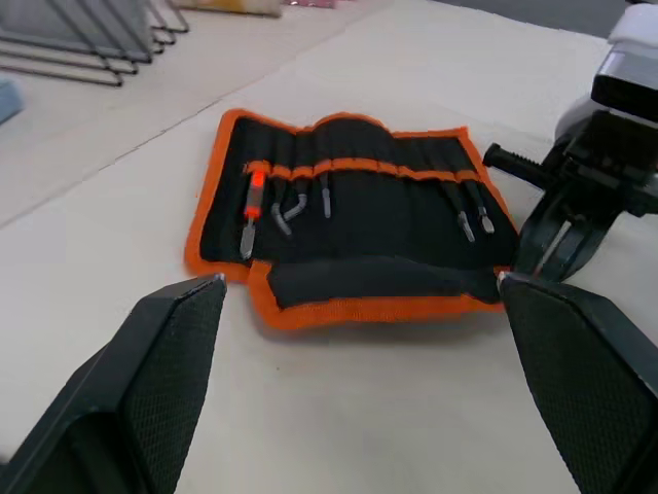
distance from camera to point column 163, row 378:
7 centimeters.
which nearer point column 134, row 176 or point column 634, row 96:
Point column 634, row 96.
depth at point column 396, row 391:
17 centimeters.
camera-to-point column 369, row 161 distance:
27 centimeters.
